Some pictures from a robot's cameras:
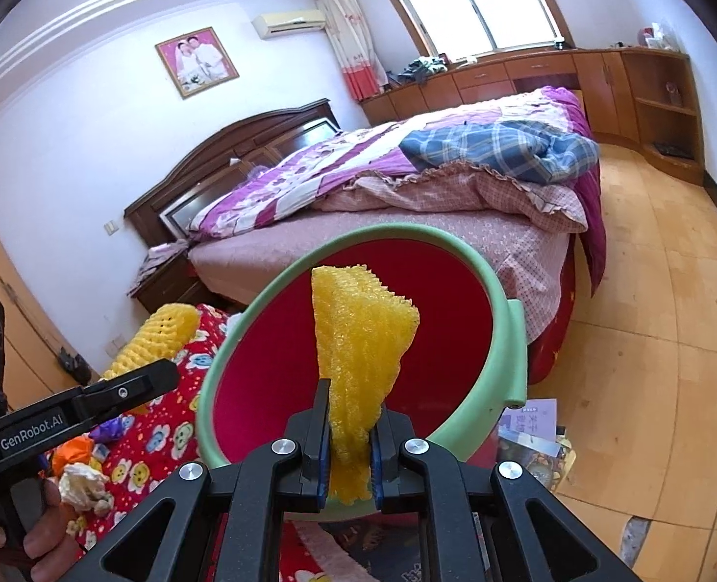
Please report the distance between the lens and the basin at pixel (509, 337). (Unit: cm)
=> 14.8cm.
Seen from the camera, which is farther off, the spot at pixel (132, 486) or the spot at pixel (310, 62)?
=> The spot at pixel (310, 62).
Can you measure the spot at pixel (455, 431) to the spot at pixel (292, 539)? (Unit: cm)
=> 13.1cm.
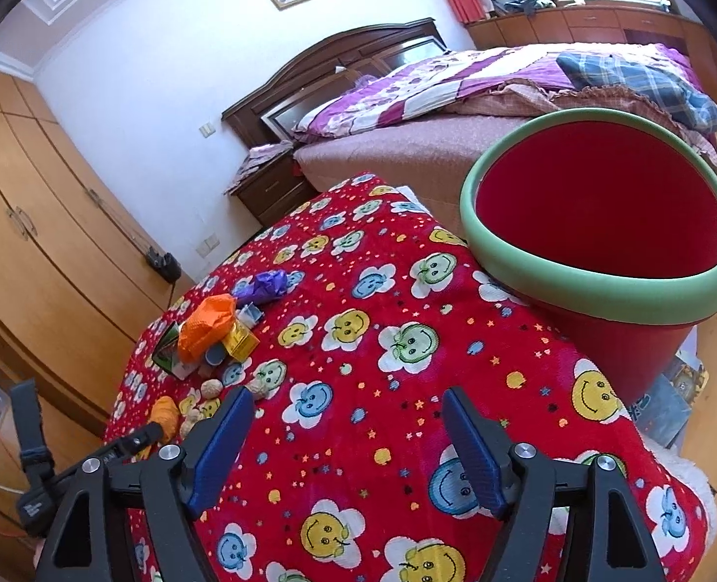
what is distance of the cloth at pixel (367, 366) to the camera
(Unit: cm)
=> 18.0cm.
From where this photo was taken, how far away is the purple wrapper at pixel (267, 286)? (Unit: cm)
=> 28.3cm.
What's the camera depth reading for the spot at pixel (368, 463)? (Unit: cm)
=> 13.3cm.
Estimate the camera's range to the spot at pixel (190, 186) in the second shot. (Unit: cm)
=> 174.8cm.
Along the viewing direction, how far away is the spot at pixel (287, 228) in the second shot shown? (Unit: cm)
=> 43.7cm.
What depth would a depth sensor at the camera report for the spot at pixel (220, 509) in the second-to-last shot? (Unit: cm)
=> 5.7cm.
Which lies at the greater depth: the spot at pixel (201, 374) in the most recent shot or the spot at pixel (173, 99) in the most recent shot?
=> The spot at pixel (173, 99) in the most recent shot.
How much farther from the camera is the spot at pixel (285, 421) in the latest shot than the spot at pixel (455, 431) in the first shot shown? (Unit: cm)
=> 6.4cm.
